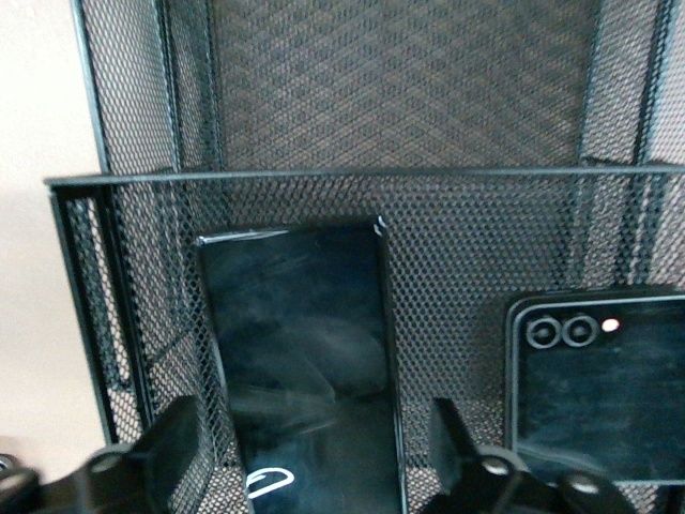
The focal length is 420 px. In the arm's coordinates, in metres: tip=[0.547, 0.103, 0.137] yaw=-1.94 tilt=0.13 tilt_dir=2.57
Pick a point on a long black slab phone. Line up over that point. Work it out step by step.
Long black slab phone: at (299, 353)
Where the gripper would land: (319, 400)
Error right in the picture ≈ -0.007 m
Error up in the picture ≈ 0.021 m
Picture right, in the arm's axes = (cos(yaw), sin(yaw)) = (cos(-1.94), sin(-1.94)) = (-0.361, -0.933)
Picture up, in the arm's axes = (-sin(yaw), cos(yaw)) = (0.933, -0.361)
Move = error right × picture right + error up × picture up = -0.007 × (-0.361, -0.933) + 0.021 × (0.933, -0.361) = (0.022, -0.001) m
Goal = tip + move = (0.547, 0.103) + (0.022, -0.001) = (0.569, 0.102) m
Length of the move = √(0.022² + (-0.001)²) = 0.022 m
Lined up before moving (within 0.02 m)? 0.022 ≥ 0.02, so no
